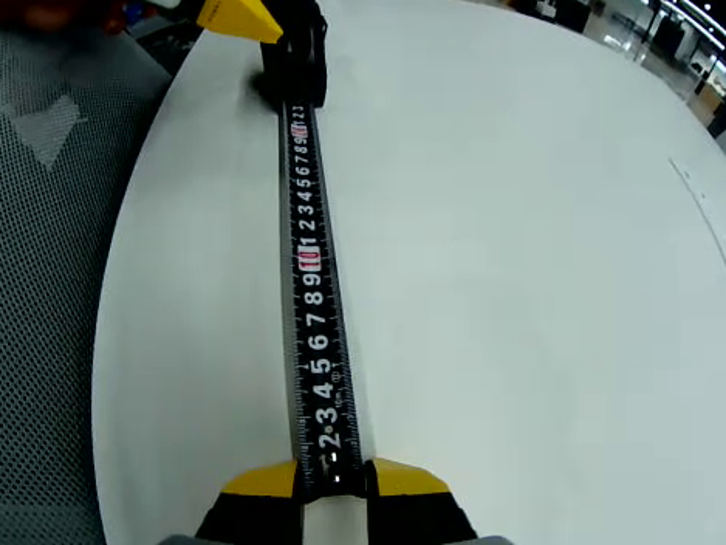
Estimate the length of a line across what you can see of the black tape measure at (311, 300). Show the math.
Real size ~ 2.3 cm
Edges: (287, 302), (340, 298)
Size in pixels = sqrt((340 - 287)**2 + (302 - 298)**2) = 53 px
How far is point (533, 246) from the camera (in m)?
0.164
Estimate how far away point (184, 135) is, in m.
0.209
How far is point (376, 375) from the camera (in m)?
0.141
